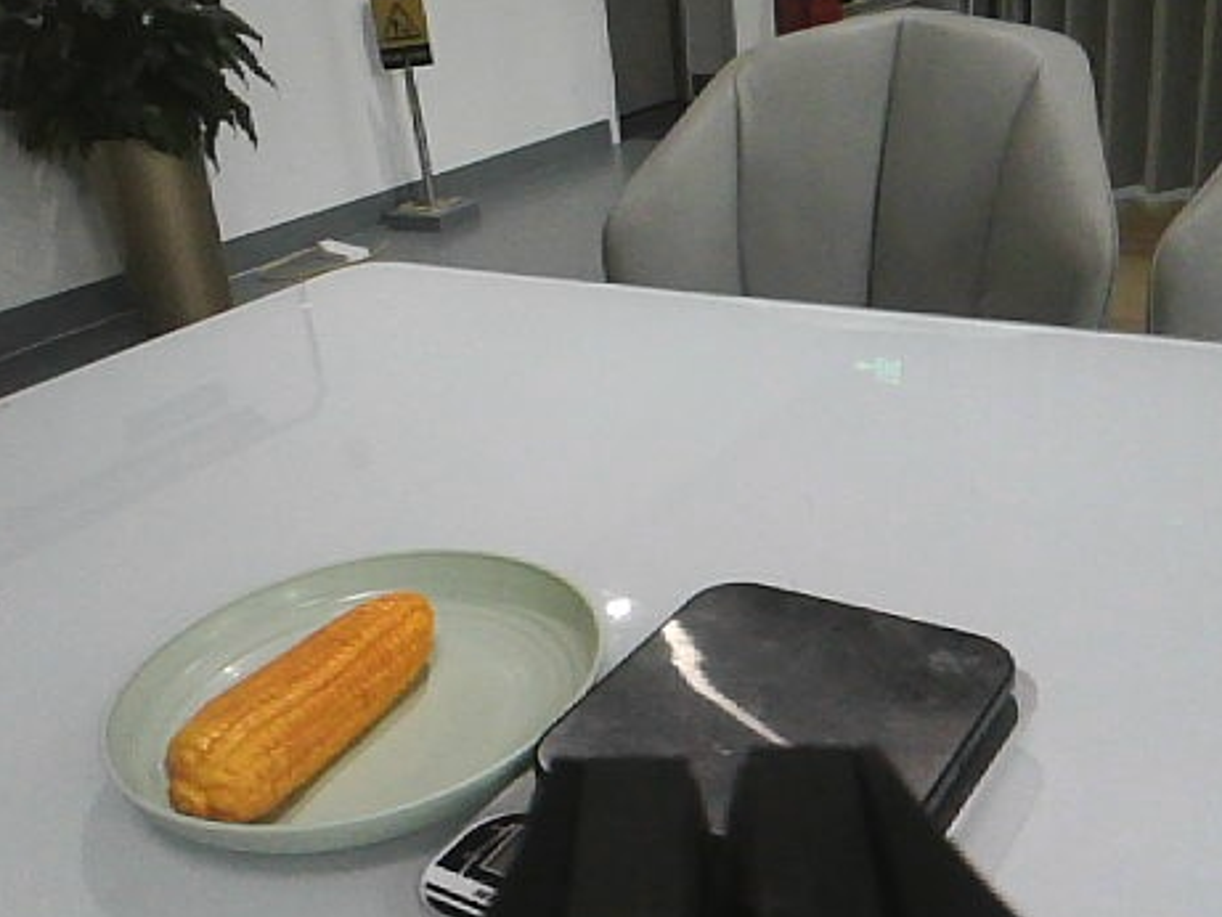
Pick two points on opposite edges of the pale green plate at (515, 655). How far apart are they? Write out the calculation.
Physical span ≈ 19.0 cm
Edges: (115, 779), (598, 626)
Span in the image = √((598 − 115)² + (779 − 626)²) = 507 px
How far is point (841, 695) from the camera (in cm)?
46.6
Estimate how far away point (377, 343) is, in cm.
99.9
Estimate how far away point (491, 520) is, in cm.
70.7
